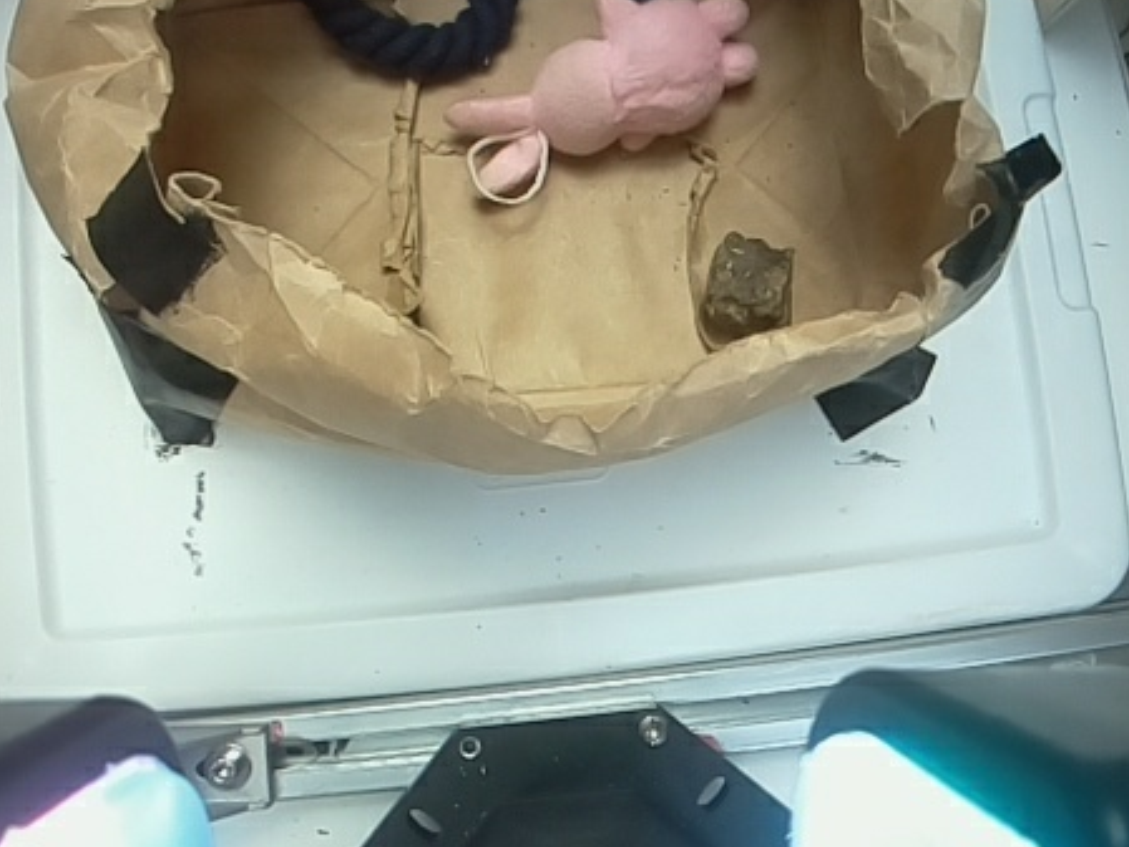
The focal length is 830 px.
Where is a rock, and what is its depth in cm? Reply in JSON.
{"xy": [745, 287], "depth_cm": 27.6}
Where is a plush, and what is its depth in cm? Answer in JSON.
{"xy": [622, 76], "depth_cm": 26.6}
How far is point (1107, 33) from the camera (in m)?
0.31
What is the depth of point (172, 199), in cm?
17.2
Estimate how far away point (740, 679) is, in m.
0.29
